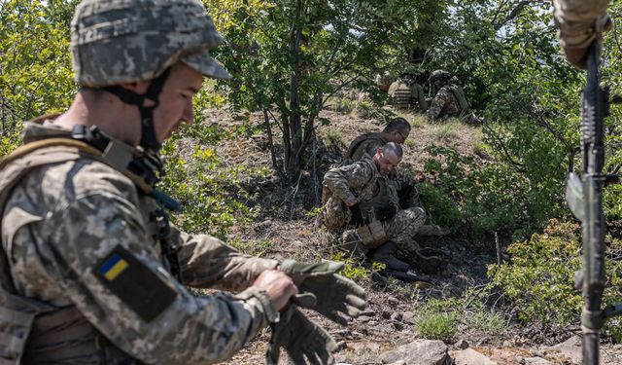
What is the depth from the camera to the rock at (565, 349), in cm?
549.2
